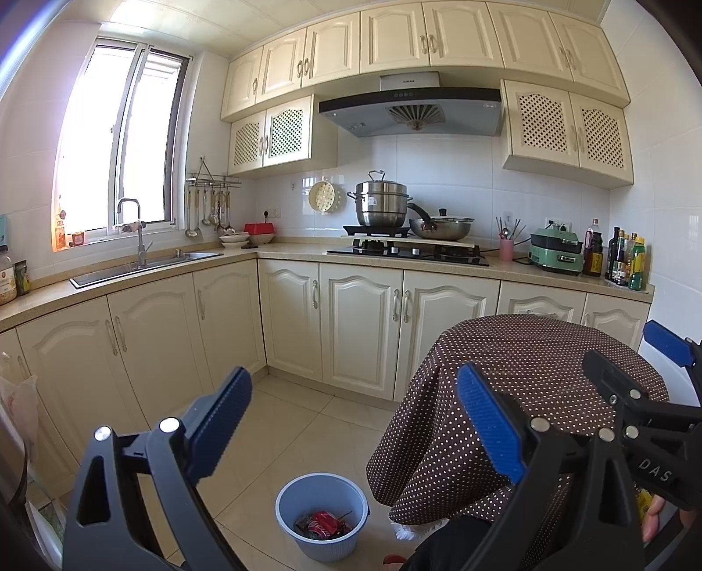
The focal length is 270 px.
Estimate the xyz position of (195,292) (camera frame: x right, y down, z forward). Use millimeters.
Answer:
(-720, -2, 1085)

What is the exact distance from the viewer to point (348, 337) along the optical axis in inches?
51.73

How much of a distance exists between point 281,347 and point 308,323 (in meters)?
0.28

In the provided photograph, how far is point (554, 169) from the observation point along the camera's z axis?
1.02m

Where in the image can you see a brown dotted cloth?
[518,395]

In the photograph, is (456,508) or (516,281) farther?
(516,281)

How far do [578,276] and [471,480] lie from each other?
3.632 feet

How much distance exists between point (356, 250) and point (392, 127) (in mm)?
799

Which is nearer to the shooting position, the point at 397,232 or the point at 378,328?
the point at 378,328

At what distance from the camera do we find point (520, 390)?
0.35 meters

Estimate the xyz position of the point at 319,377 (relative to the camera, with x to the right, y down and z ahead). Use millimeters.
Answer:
(-193, 478, 1465)

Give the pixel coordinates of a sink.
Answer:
(145, 265)

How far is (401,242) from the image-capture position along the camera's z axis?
1223 millimetres

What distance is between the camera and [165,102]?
1185 millimetres

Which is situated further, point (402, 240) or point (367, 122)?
point (367, 122)

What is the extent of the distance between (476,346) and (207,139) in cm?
202.6

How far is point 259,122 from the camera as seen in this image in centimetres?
153.7

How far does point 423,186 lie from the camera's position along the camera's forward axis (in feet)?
4.99

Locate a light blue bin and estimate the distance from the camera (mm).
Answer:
(322,516), 635 mm

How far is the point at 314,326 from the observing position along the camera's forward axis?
1.39m
